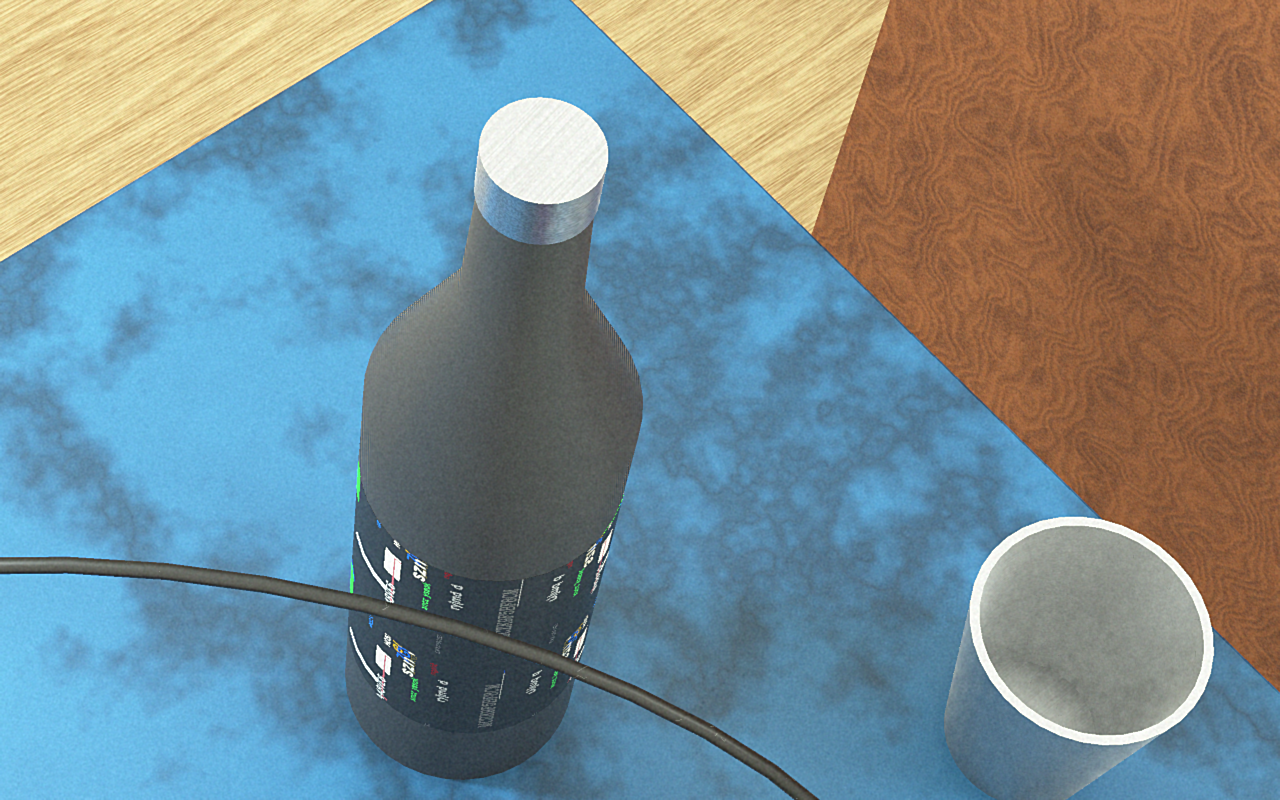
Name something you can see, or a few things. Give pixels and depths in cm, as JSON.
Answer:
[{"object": "bottle", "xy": [493, 462], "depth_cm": 65.0}]

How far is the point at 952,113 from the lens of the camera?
54.03 inches

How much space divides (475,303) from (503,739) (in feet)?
0.726

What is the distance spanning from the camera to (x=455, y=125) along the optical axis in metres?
0.952

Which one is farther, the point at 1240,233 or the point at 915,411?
the point at 1240,233

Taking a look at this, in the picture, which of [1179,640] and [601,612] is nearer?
[1179,640]

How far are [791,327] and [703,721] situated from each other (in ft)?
0.923

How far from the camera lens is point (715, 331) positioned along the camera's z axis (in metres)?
0.921

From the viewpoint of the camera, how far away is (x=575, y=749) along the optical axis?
83.3 centimetres

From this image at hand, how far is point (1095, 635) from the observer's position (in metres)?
0.841

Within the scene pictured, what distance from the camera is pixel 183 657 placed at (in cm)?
83.1

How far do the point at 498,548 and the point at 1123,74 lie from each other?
0.663m

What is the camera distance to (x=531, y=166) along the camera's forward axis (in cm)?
57.9

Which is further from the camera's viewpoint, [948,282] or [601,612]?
[948,282]

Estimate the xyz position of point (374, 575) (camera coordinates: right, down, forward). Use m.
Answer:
(-0.077, 0.051, 0.727)

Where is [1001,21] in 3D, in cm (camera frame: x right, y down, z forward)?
(18.6, -19.5, 129.5)

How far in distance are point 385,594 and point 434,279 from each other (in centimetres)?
21.3

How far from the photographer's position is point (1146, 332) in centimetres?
134.7
